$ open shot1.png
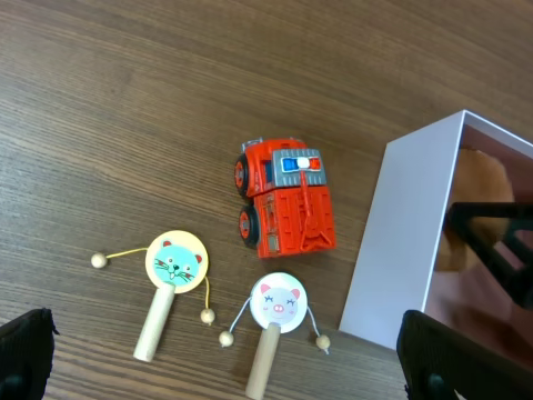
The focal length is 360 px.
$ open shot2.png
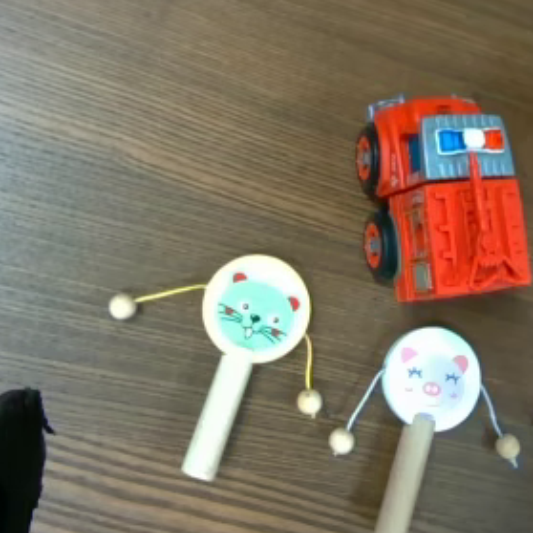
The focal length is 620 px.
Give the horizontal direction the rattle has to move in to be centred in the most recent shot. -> Left.
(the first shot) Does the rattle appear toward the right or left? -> Left.
